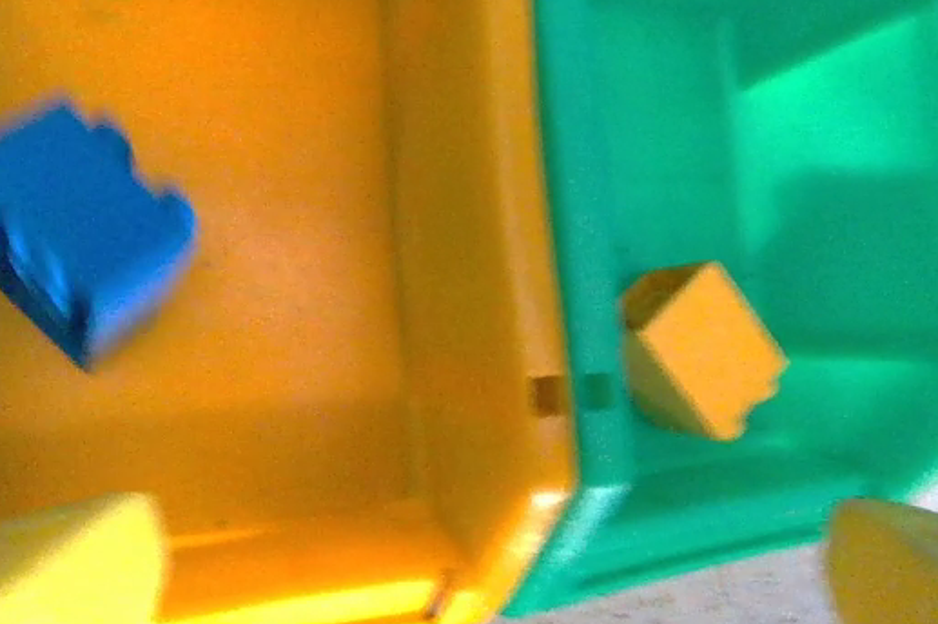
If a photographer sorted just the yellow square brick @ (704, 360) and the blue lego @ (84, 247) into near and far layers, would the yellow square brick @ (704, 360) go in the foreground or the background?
The background
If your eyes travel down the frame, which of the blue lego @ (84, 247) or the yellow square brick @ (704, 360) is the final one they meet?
The yellow square brick
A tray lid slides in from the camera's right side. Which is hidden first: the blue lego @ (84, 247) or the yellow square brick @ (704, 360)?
The yellow square brick
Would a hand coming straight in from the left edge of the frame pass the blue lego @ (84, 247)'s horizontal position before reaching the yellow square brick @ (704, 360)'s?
Yes
